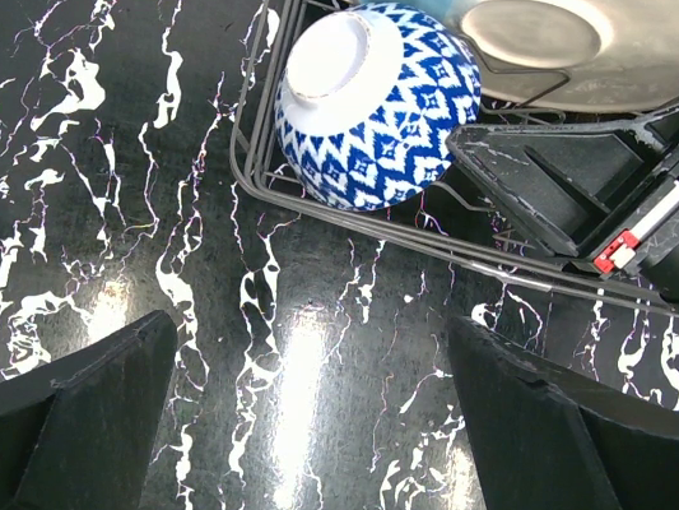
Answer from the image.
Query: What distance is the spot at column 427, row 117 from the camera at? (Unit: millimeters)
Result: 245 millimeters
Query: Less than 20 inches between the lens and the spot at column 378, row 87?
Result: yes
